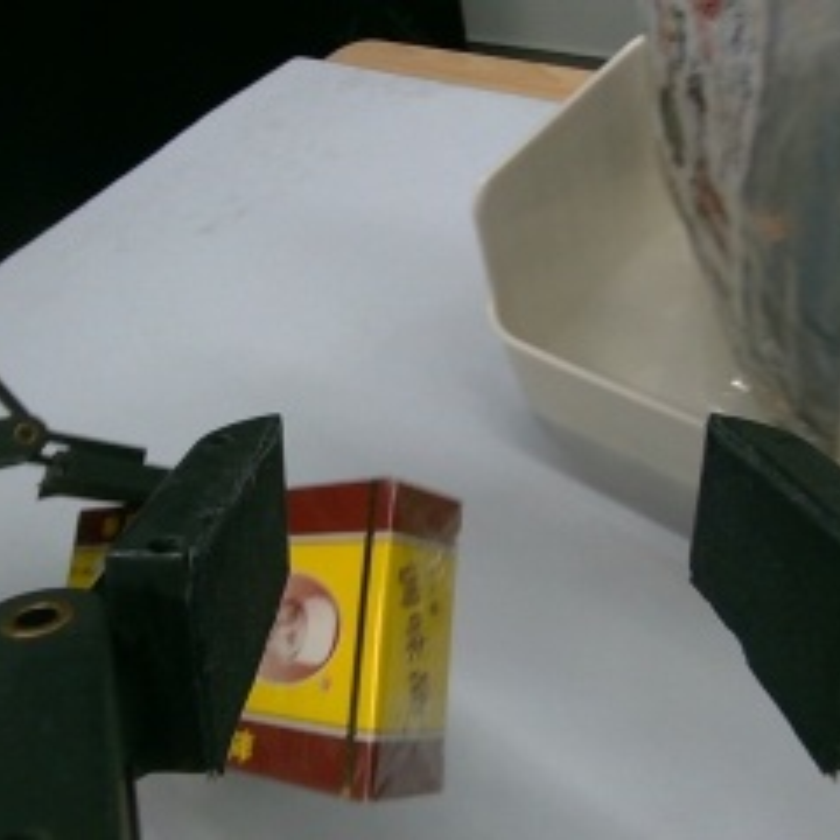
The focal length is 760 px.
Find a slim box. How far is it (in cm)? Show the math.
Location: (341, 733)
Edge pixels: (335, 791), (356, 484)
Size in pixels = sqrt((356 - 335)^2 + (791 - 484)^2) = 308 px
Real size ≈ 5.7 cm
Distance = focal length * real size / size in pixels = 760 * 5.7 / 308 = 14.1 cm
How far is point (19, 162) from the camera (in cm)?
108.7
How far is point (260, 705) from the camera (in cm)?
15.2
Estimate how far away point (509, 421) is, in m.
0.300
